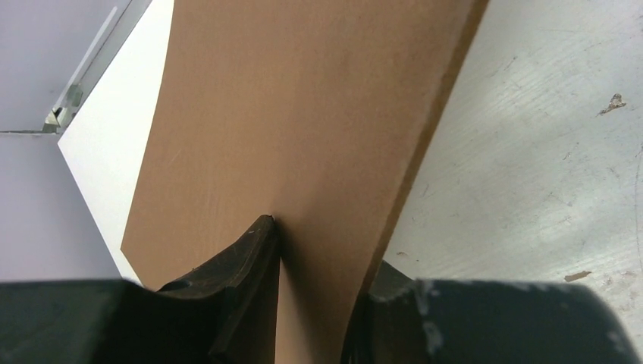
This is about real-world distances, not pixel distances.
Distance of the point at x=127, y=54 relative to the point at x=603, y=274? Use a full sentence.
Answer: The 3D distance between the point at x=603, y=274 and the point at x=127, y=54 comes to 412 mm.
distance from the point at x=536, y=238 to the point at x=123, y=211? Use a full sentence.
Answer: The Euclidean distance from the point at x=536, y=238 to the point at x=123, y=211 measures 381 mm.
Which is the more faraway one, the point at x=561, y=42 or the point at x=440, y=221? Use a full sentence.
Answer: Comparing the point at x=440, y=221 and the point at x=561, y=42, the more distant object is the point at x=440, y=221.
